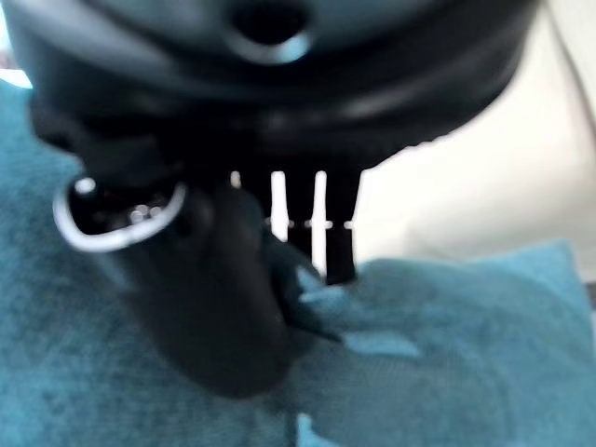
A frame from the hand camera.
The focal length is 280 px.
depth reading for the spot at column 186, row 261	6.6 cm
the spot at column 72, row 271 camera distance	7.4 cm
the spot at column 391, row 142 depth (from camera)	6.7 cm
